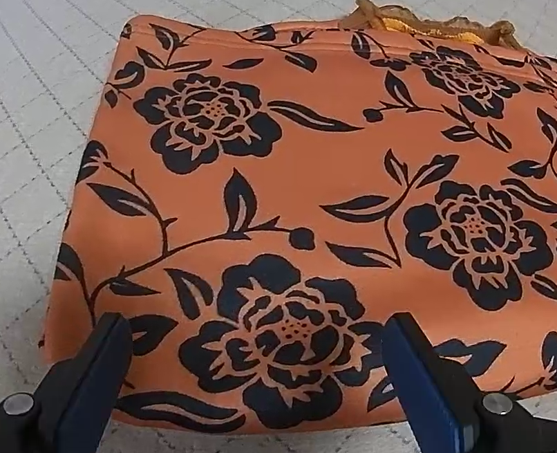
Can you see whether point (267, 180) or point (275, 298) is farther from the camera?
point (267, 180)
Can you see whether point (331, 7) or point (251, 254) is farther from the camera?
point (331, 7)
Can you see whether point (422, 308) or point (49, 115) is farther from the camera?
point (49, 115)
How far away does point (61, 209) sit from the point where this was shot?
about 206 mm
